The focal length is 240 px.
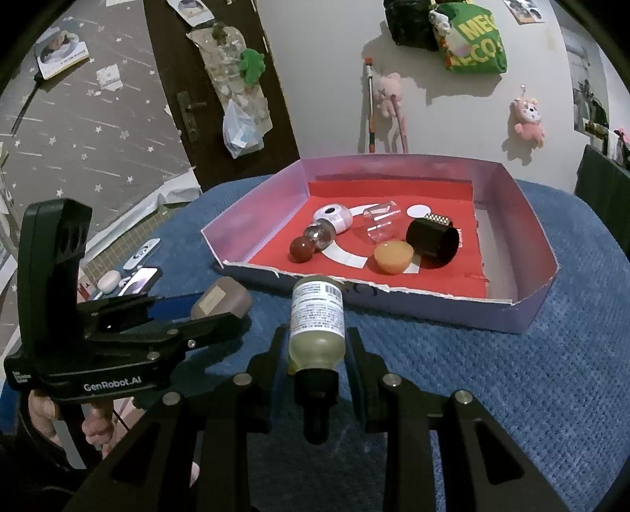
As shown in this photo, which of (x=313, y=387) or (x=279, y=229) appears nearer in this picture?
(x=313, y=387)

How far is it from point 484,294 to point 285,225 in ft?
0.876

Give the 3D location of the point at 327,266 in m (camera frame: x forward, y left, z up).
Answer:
(0.247, -0.013, 0.007)

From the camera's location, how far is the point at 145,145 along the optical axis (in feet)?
2.074

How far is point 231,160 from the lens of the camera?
1.054m

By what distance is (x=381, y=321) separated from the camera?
0.606 ft

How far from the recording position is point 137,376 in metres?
0.081

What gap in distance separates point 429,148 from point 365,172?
1.059 m

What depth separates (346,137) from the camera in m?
1.295

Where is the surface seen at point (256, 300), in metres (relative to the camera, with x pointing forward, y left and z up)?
(0.237, 0.059, -0.027)

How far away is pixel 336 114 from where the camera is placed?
1211 mm

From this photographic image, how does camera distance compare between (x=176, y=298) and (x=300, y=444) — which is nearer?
(x=300, y=444)

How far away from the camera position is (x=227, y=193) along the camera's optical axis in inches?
21.64

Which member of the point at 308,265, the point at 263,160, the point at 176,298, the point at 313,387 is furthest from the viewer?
the point at 263,160

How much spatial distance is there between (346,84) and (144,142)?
107.5 cm

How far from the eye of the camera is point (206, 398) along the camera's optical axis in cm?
7.1

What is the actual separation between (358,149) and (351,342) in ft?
4.809

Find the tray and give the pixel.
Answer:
[523,220]
